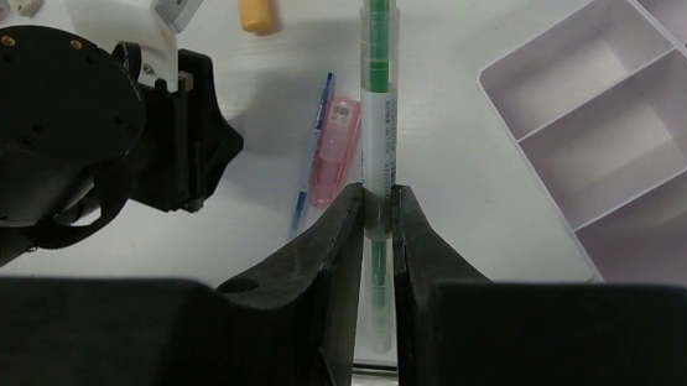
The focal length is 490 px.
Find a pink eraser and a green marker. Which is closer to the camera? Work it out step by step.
Pink eraser: at (343, 119), depth ≈ 35.9 cm
Green marker: at (379, 11), depth ≈ 12.1 cm
Compare the depths: 12.1 < 35.9
Answer: green marker
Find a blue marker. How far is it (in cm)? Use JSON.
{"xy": [302, 203], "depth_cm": 37.3}
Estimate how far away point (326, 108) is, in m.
0.37
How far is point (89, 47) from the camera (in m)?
0.18
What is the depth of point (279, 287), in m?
0.07
